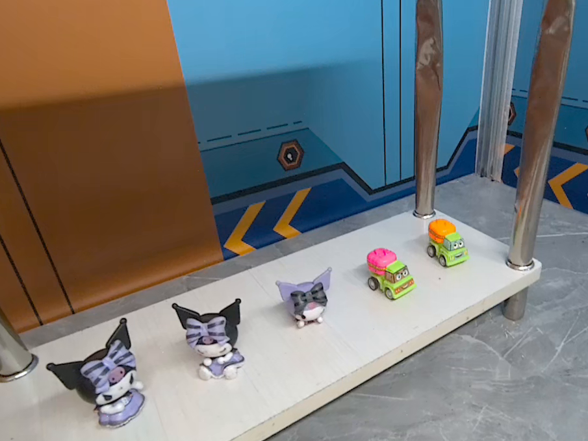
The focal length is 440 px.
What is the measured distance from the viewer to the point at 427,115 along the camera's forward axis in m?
0.52

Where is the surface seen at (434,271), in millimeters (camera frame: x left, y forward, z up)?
(-153, 452, -52)

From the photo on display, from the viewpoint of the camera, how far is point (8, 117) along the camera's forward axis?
0.54 metres

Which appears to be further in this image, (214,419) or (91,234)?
(91,234)

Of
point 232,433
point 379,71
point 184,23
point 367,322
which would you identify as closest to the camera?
point 232,433

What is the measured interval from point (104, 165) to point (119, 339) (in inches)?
12.57

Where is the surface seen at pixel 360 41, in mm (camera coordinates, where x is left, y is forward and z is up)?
(-110, 705, 260)

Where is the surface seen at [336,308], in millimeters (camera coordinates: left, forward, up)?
(-43, 420, -81)

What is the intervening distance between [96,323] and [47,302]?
0.08m

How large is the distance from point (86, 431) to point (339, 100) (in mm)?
549

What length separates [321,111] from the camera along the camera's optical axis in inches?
27.96

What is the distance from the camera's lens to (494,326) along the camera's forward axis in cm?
45.9

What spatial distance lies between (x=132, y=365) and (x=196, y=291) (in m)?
0.15

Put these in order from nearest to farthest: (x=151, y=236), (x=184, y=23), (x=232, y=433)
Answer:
(x=232, y=433) → (x=184, y=23) → (x=151, y=236)

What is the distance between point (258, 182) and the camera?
0.70 metres

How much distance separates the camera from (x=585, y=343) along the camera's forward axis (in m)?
0.41

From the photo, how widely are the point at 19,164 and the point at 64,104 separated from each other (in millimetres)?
80

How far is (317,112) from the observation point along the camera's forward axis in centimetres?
70.9

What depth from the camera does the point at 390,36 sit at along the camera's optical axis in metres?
0.73

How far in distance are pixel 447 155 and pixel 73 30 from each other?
0.64 m

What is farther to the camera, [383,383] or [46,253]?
[46,253]

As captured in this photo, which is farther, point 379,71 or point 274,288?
point 379,71

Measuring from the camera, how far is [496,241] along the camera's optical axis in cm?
49.0
